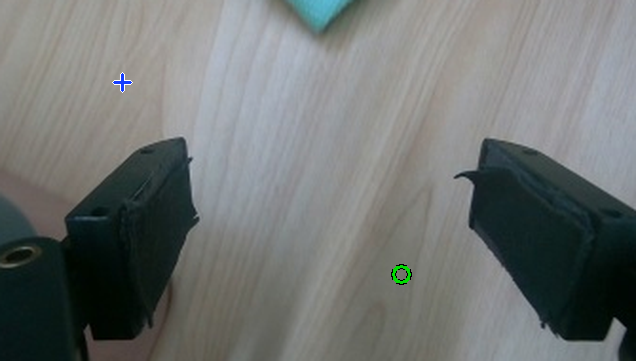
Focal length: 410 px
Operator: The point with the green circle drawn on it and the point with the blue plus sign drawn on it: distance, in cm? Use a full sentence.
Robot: A string stretched from the point with the green circle drawn on it to the point with the blue plus sign drawn on it would measure 16.0 cm.
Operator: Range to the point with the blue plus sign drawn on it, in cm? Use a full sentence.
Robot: Measured from the camera, the point with the blue plus sign drawn on it is 20.1 cm away.
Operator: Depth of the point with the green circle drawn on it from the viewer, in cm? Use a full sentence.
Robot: The estimated depth of the point with the green circle drawn on it from the camera is 16.0 cm.
